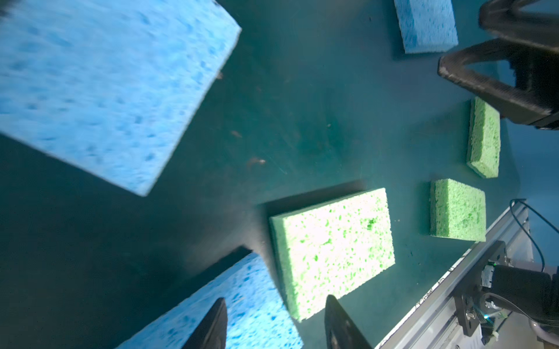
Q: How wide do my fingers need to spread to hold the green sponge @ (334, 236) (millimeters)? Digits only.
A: 71
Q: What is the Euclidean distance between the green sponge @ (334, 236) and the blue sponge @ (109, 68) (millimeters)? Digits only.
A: 167
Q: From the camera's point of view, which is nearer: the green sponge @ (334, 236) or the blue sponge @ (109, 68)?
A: blue sponge
